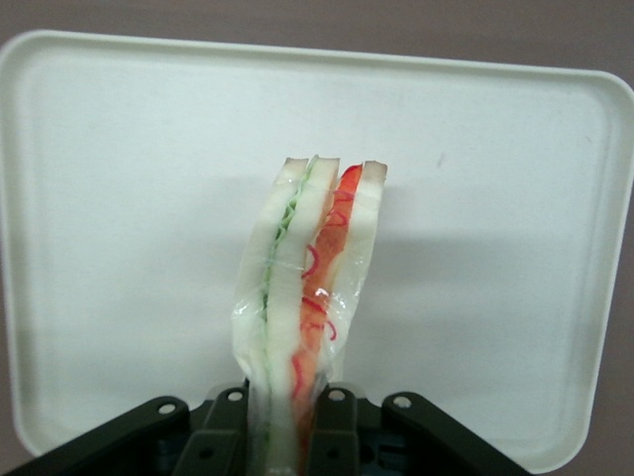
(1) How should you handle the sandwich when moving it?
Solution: I should hold it gently so that the soft bread and filling don't get squashed.
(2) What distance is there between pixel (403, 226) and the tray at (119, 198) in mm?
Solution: Around 175 millimeters
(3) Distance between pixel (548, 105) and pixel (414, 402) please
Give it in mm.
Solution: Around 210 millimeters
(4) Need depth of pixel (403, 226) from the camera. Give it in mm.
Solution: Around 241 millimeters
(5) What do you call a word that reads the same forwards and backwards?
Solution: It is called a palindrome.
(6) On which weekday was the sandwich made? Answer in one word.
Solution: Unknown
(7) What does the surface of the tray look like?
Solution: It is mostly plain and off-white, with a raised rim around the edge.
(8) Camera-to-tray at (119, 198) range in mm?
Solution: Around 232 millimeters
